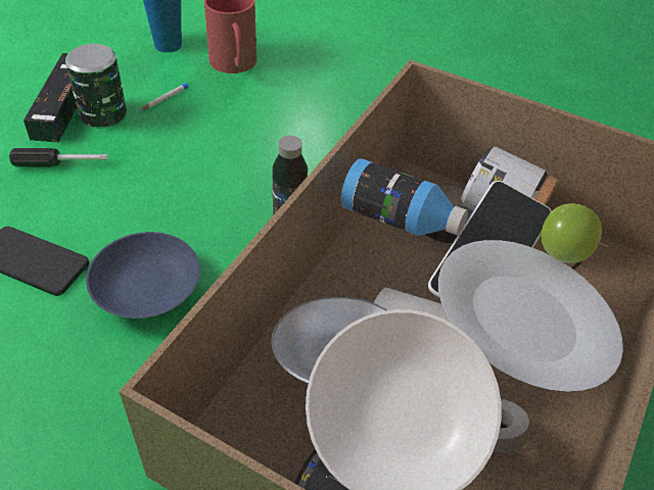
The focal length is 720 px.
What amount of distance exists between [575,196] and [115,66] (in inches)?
27.05

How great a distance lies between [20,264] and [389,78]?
67.5cm

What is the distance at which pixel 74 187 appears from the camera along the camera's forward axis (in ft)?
3.40

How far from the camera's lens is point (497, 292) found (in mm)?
770

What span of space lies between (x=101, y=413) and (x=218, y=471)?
23.0 centimetres

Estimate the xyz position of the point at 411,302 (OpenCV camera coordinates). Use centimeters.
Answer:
(9.4, 6.4, 81.3)

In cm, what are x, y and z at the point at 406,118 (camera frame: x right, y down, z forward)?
(11.3, -18.1, 104.5)

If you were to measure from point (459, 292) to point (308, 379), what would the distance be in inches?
6.99

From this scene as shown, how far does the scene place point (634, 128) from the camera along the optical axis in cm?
118.0

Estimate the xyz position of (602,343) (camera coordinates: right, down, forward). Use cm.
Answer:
(27.8, 10.0, 74.3)

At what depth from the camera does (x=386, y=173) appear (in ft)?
2.71

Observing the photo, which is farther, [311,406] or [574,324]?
[574,324]

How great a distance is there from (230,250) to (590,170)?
48.1cm

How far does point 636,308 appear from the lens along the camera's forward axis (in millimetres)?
927

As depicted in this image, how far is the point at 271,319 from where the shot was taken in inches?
34.59

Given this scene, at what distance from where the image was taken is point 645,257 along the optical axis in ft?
3.24

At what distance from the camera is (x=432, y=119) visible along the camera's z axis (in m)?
1.02

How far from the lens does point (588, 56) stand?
131.5cm

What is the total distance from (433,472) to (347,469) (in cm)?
7.8
